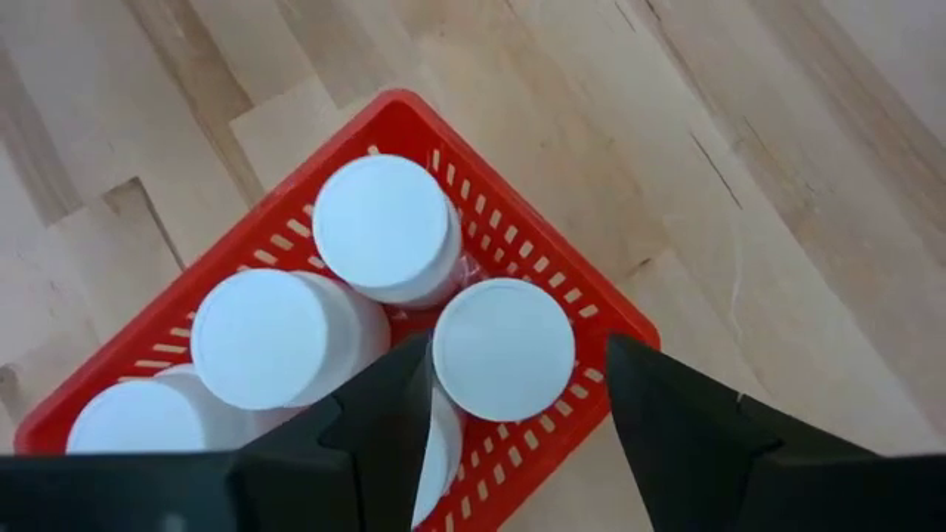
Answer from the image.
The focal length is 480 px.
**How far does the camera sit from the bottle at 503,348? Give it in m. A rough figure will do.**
around 0.12 m

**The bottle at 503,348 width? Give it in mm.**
around 36 mm

